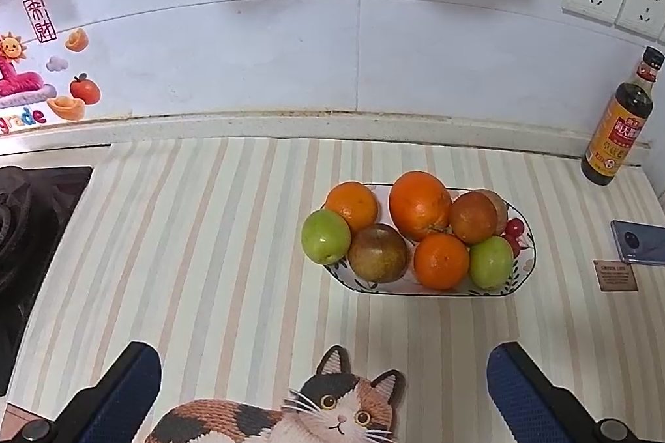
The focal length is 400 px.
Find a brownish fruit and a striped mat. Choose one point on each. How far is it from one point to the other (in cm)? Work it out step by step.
Brownish fruit: at (377, 251), depth: about 41.3 cm
Striped mat: at (202, 255), depth: about 49.0 cm
Gap across the image: about 20.9 cm
Depth gap = 49.0 - 41.3 = 7.7 cm
Distance = sqrt(gap across the image^2 + depth gap^2) = sqrt(20.9^2 + 7.7^2) = 22.3 cm
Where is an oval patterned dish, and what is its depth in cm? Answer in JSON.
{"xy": [527, 251], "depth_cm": 44.8}
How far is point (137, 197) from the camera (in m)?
0.551
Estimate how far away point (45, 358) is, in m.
0.403
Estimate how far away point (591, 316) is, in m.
0.414
